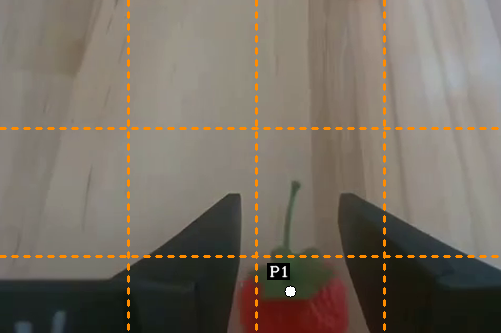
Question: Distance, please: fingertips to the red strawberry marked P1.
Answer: About 4.2 centimeters.

